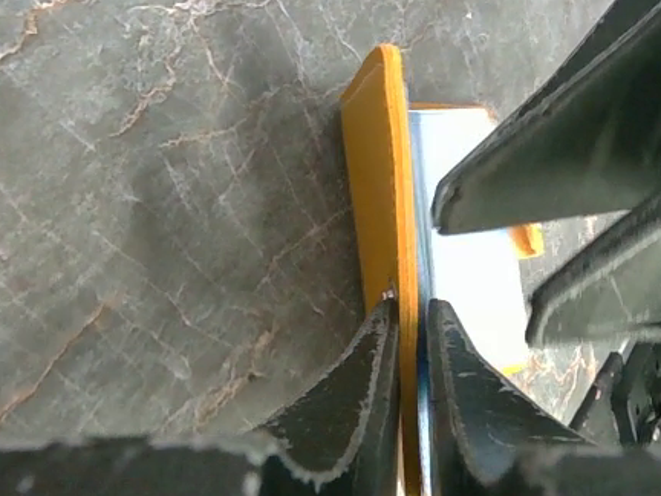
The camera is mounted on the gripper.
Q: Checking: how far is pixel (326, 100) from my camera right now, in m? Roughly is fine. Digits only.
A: 0.20
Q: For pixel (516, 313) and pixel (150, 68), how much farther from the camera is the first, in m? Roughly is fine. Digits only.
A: 0.08
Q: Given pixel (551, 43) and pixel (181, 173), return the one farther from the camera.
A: pixel (551, 43)
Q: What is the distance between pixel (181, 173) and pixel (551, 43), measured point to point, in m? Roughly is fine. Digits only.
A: 0.21
